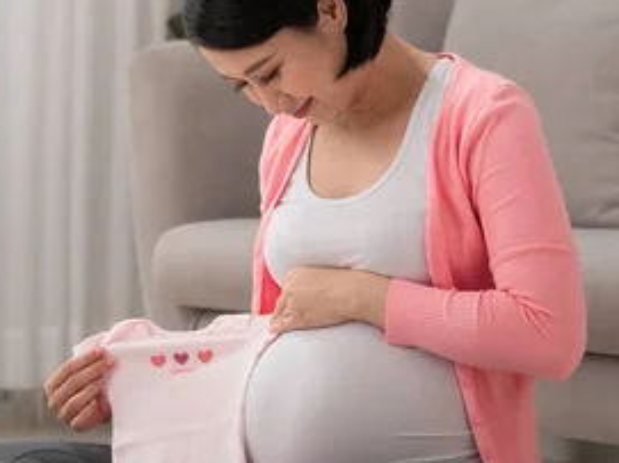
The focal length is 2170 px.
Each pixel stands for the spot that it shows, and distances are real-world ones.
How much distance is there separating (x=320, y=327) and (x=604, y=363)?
71cm

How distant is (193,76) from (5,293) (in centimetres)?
84

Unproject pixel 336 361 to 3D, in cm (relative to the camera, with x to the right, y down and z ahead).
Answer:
(3, 14, 230)

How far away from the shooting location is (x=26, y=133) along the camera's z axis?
4.21m

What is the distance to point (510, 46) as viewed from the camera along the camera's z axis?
3561mm

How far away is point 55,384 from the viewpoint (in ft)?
8.10

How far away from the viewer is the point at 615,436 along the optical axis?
9.62 feet

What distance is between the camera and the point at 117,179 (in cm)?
436

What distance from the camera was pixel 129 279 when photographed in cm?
438

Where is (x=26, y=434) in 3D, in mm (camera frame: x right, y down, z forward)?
(-557, 400, 4245)

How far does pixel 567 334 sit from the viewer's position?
2.26 meters

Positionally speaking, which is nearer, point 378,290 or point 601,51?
point 378,290

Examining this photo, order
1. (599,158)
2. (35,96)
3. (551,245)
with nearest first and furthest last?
(551,245) → (599,158) → (35,96)

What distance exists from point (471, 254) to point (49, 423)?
7.15 feet

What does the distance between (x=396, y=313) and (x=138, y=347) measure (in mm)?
332

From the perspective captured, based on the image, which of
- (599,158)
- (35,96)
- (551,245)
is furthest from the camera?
(35,96)

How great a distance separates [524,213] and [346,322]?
0.23 meters

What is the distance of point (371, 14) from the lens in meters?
2.32

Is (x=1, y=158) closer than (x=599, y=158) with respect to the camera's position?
No

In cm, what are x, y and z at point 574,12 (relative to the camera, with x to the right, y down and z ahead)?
(43, -36, 355)

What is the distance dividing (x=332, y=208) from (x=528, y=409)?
31cm

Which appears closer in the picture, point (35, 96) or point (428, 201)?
point (428, 201)

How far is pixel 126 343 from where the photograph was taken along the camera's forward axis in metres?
2.46
